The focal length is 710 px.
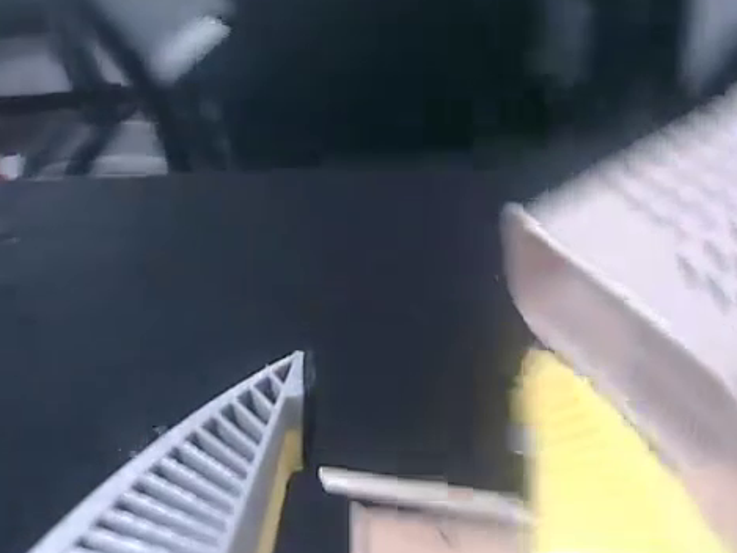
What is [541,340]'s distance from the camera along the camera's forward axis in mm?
409

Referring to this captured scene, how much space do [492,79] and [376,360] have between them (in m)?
0.38

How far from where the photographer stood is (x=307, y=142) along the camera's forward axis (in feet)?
2.43

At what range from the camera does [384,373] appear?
1.351 feet

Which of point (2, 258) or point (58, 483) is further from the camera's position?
point (2, 258)

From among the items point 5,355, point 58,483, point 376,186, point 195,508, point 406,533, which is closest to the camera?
point 195,508

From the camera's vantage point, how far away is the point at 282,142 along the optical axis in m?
0.75

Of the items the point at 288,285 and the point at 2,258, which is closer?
the point at 288,285

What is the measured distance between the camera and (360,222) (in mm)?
535

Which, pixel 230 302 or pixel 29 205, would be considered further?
pixel 29 205

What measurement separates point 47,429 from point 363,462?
0.631 feet

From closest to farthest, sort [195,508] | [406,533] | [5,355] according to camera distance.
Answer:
[195,508]
[406,533]
[5,355]

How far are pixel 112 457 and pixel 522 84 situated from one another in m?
0.51

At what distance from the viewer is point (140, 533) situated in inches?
3.30

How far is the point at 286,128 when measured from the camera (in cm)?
73.7

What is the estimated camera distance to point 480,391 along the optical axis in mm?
389

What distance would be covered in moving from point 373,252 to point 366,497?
200 mm

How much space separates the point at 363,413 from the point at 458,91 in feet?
1.34

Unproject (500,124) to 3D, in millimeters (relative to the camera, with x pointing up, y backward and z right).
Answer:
(154, -715, 134)

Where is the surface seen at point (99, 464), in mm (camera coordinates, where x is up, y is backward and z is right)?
(-101, -396, -145)

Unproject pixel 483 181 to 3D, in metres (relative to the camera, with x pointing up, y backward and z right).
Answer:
(0.074, -0.552, 0.089)

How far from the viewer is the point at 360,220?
0.54 meters
